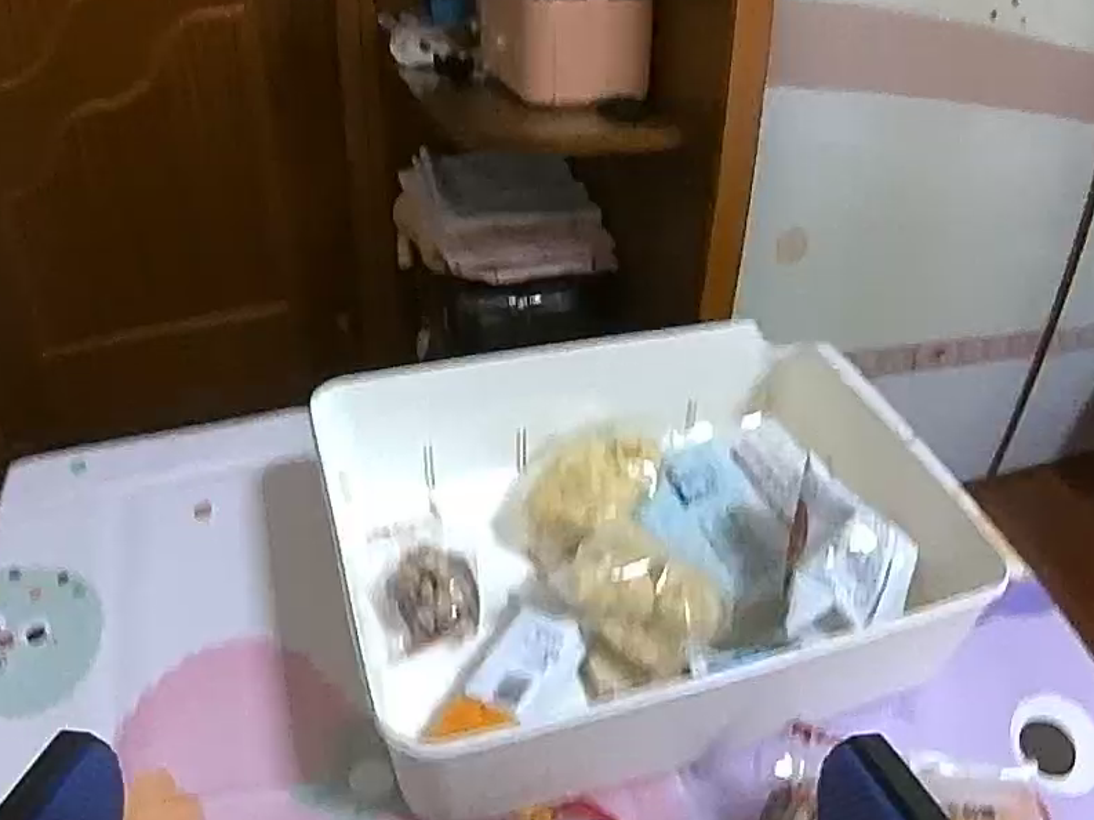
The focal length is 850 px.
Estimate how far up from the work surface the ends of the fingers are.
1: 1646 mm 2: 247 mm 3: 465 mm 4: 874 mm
2
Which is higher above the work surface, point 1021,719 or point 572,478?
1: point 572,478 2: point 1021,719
1
